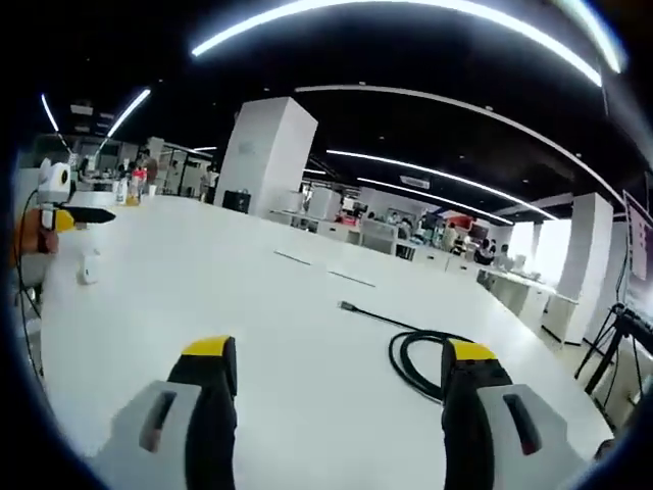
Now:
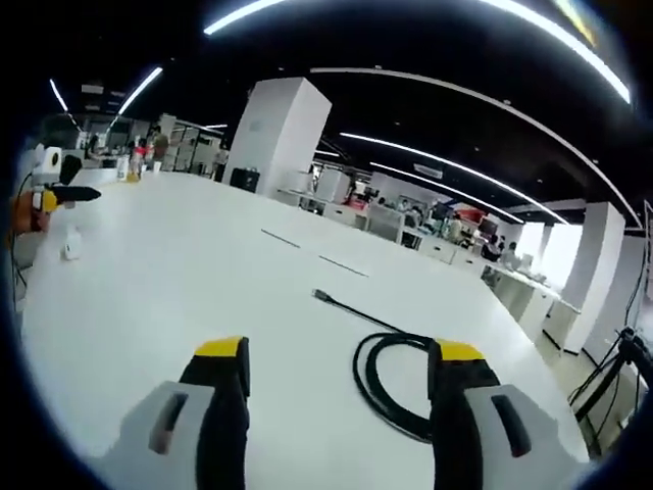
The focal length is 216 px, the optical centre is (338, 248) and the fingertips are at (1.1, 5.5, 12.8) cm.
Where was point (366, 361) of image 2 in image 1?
[400, 354]
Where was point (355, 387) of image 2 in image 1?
[397, 375]
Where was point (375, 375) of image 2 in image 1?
[410, 363]
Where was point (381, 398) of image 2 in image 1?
[420, 380]
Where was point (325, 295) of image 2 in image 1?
[351, 306]
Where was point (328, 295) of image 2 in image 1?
[353, 305]
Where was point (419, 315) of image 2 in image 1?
[430, 316]
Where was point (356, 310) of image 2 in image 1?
[380, 316]
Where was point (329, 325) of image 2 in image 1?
[354, 330]
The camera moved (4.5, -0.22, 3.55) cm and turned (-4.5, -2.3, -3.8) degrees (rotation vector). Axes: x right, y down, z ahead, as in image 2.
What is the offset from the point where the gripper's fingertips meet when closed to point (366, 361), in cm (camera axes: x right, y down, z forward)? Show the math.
Match in image 1: (400, 354)
Lens distortion: too large to triangulate
Depth by eye ≈ 19.2 cm
Right of the camera ≈ 2.8 cm
Down from the camera ≈ 11.2 cm
Offset = (right, down, depth) - fingertips = (2.8, 11.2, 19.2) - (1.1, 5.5, 12.8) = (1.7, 5.7, 6.4) cm
Between the fingers? no
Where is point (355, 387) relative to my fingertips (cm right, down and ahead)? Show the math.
Match in image 1: (397, 375)
Lens distortion: too large to triangulate
Depth by eye ≈ 16.2 cm
Right of the camera ≈ 1.5 cm
Down from the camera ≈ 12.3 cm
Offset = (right, down, depth) - fingertips = (1.5, 12.3, 16.2) - (1.1, 5.5, 12.8) = (0.4, 6.8, 3.4) cm
Between the fingers? no
